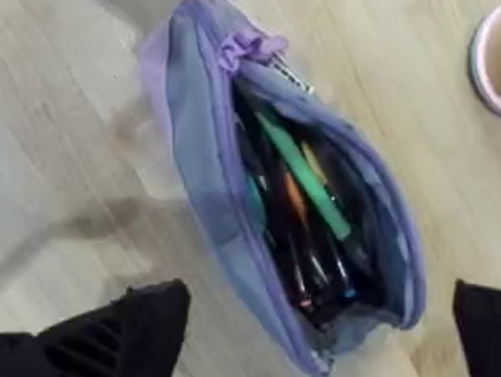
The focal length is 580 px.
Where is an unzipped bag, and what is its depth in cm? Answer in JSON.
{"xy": [278, 186], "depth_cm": 34.9}
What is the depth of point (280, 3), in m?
0.367
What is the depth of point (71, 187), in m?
0.343
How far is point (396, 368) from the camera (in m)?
0.422
